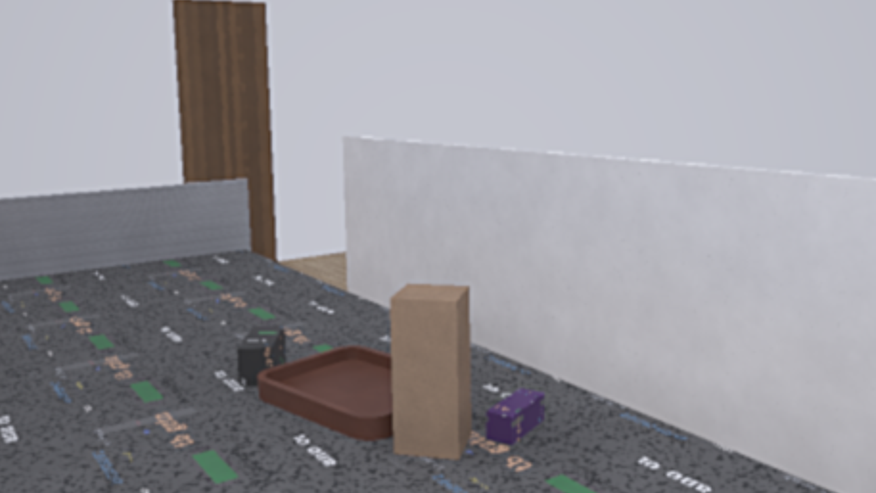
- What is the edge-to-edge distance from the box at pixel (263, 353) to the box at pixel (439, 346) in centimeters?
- About 23 centimeters.
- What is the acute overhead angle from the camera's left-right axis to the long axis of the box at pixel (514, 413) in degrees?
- About 57°.
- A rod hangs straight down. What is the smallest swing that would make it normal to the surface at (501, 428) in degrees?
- About 90°.
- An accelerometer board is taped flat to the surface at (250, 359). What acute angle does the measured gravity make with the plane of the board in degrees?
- About 0°.
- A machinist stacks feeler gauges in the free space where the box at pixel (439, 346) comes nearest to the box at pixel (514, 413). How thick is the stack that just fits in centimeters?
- About 2 centimeters.
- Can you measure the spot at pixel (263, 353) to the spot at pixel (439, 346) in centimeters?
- About 32 centimeters.
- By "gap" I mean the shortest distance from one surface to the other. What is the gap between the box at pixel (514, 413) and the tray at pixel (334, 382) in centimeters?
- About 7 centimeters.
